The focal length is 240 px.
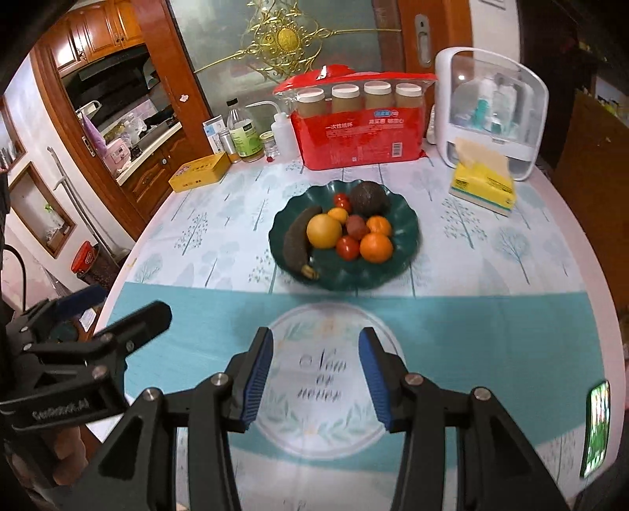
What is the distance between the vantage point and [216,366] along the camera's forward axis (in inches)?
11.75

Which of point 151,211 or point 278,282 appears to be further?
point 151,211

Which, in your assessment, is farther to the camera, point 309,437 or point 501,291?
point 501,291

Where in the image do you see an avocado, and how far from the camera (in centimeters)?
[370,199], 36.1 centimeters

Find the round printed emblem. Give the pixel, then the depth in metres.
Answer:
(322, 377), 0.269 metres

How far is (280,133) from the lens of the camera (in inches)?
20.88

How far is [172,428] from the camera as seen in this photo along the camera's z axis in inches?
2.49

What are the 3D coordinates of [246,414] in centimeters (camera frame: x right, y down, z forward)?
(-2.4, 4.9, 6.9)

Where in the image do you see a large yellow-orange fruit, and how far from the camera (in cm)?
(323, 231), 34.7 cm

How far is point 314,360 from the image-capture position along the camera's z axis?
0.931 feet

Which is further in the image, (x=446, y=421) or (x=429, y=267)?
(x=429, y=267)

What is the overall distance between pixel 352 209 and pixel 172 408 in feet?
1.255

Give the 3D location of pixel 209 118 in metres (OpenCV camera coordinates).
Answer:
(-0.339, -0.486, 0.602)

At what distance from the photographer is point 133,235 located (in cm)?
112.4

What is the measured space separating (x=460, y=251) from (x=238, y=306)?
0.359 meters

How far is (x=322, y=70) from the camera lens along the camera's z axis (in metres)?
0.353

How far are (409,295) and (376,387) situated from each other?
249mm

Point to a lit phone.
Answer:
[598, 425]

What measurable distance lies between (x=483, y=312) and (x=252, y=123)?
67.2 centimetres

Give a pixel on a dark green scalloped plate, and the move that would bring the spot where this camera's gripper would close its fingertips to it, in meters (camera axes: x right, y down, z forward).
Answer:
(411, 232), offset (0.145, -0.094, 0.213)

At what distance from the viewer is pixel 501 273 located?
0.293 metres

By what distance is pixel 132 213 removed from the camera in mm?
1057

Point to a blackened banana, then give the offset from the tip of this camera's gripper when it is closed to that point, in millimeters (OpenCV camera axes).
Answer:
(296,243), offset (-30, -77, 226)
